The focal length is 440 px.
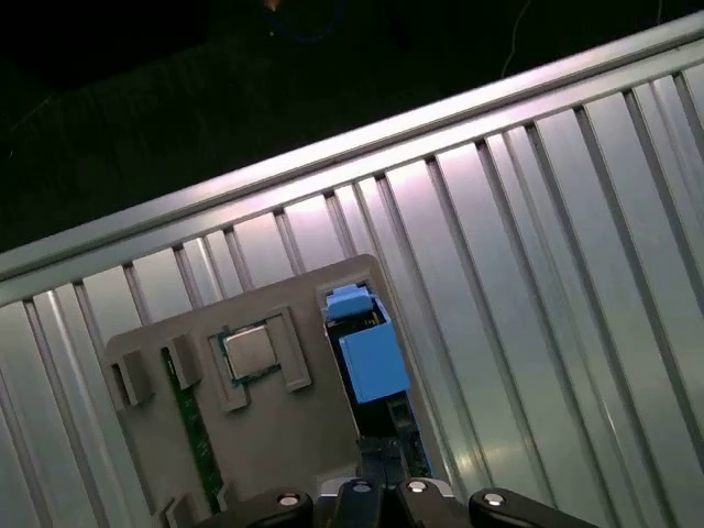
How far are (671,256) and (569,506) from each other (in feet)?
0.665

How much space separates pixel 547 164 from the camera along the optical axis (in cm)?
32.6

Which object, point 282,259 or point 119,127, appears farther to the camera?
point 119,127

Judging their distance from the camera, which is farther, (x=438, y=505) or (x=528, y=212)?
(x=528, y=212)

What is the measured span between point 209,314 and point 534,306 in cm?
23.9

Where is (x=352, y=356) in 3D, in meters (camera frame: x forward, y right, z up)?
(0.163, 0.000, -0.033)

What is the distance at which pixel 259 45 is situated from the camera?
3.801ft

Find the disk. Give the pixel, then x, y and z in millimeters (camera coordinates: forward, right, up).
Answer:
[373, 356], at (164, 8, -33)

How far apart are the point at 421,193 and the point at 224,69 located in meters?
1.036

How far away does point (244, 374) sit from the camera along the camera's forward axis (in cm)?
30.2

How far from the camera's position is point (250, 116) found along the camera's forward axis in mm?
1154

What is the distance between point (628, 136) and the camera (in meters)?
0.326

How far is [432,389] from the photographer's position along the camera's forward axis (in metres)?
0.321

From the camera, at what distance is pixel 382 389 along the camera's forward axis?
16.3 cm

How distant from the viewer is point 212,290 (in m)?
0.321

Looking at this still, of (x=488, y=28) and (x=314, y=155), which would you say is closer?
(x=314, y=155)

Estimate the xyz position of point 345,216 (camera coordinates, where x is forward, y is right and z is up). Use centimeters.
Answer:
(32.3, -0.5, 3.9)

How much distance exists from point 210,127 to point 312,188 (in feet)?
3.128
